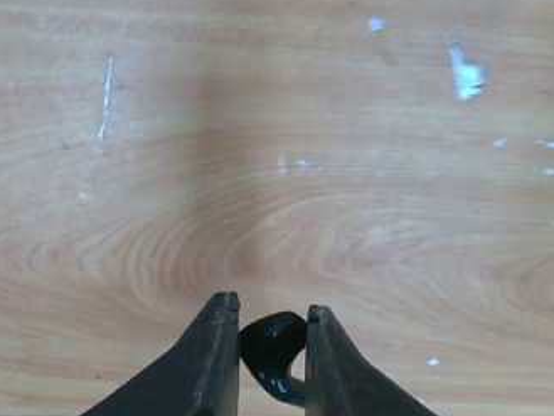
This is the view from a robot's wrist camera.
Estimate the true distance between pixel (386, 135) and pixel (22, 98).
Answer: approx 9 centimetres
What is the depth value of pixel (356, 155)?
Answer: Approximately 18 centimetres.
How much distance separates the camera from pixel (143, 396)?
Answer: Somewhere near 9 centimetres.
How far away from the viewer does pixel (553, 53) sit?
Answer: 17 centimetres.
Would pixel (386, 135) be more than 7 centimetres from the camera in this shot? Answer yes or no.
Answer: yes
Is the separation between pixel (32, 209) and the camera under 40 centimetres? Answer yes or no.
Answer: yes
